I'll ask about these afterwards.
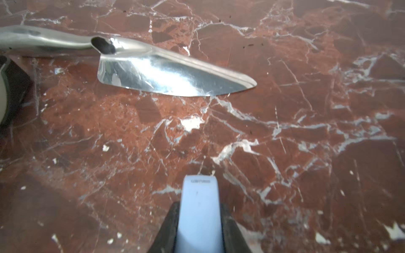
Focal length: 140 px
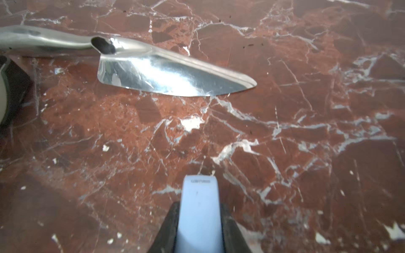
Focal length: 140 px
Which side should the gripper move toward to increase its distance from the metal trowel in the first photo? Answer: right
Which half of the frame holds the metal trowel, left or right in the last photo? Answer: left
